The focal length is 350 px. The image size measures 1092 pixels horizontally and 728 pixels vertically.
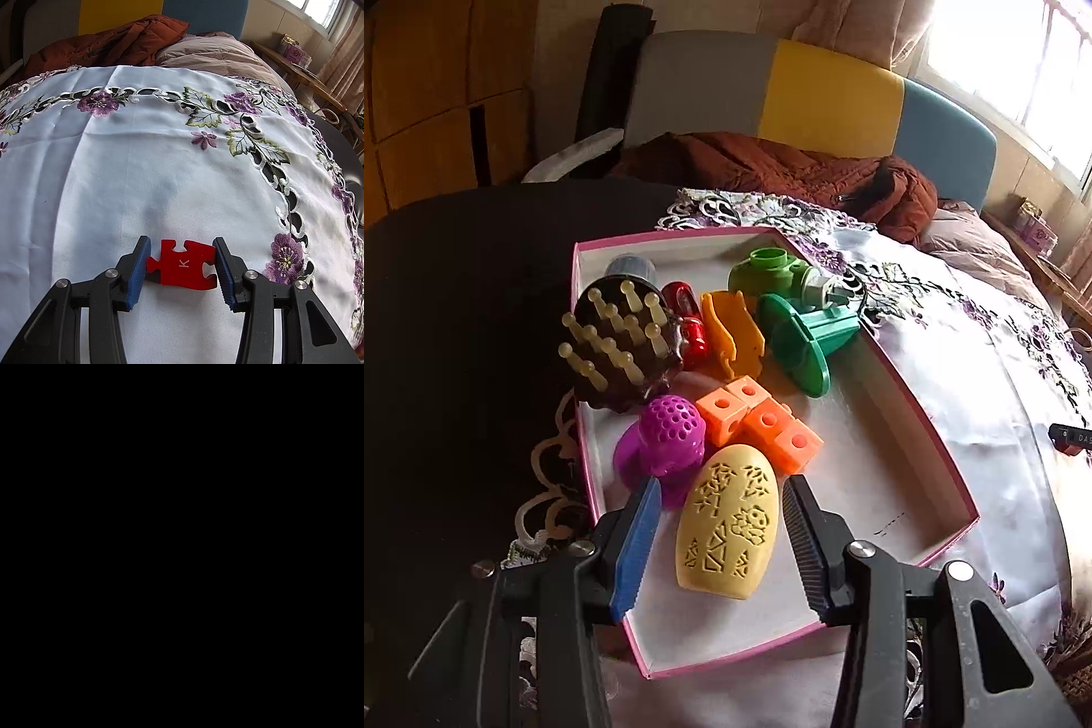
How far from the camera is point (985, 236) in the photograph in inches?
24.14

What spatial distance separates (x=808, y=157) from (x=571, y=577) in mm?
911

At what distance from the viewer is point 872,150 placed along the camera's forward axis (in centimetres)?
77.4

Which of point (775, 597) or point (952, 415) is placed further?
point (952, 415)

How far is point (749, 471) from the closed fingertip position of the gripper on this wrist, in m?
0.025

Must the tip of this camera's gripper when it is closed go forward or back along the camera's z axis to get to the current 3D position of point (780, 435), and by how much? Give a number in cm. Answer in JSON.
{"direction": "forward", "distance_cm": 4.4}

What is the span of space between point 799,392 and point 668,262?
168mm

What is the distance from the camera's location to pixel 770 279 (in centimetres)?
23.0

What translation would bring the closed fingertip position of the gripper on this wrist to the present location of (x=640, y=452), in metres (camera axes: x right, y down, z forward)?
(-0.040, -0.001, 0.034)

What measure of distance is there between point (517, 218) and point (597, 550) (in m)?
0.434

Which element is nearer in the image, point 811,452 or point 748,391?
point 811,452

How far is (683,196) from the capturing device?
37.8cm

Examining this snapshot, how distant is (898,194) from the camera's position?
608 millimetres

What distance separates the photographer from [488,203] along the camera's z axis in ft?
1.268

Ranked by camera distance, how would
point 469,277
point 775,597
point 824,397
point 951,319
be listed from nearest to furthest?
point 775,597
point 824,397
point 469,277
point 951,319

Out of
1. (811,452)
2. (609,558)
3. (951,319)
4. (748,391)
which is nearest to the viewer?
(609,558)

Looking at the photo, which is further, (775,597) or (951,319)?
(951,319)

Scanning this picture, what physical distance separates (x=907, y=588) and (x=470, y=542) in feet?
0.634

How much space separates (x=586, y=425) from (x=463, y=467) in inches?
3.47

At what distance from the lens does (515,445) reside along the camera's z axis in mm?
167

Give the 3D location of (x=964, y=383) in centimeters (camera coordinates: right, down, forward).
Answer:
(22.1, 1.4, 26.8)

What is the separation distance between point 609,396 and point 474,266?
0.894 ft

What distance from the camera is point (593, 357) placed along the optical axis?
0.148 meters

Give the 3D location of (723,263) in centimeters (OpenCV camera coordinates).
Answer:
(-0.4, -9.2, 30.7)

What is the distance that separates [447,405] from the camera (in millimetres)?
173

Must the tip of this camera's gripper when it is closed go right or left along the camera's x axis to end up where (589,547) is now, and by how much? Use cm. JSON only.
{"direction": "left", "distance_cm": 3.2}

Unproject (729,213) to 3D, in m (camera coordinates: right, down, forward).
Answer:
(0.003, -0.177, 0.378)
